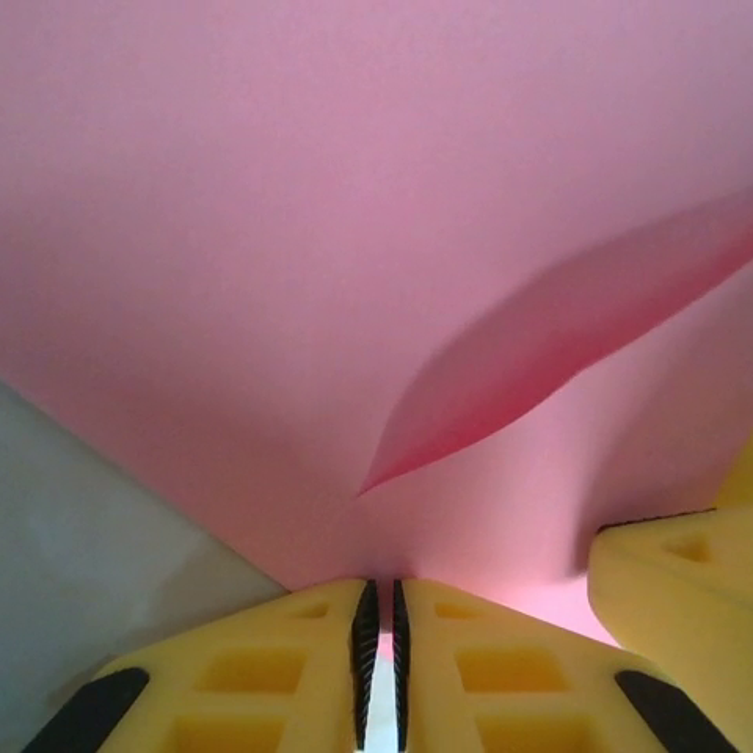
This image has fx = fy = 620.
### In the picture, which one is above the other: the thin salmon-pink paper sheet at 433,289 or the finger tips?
the thin salmon-pink paper sheet at 433,289

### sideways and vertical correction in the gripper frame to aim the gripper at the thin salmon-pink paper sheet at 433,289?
right by 0.007 m, up by 0.047 m

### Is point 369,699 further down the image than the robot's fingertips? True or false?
true

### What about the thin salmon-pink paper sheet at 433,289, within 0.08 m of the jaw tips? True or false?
true

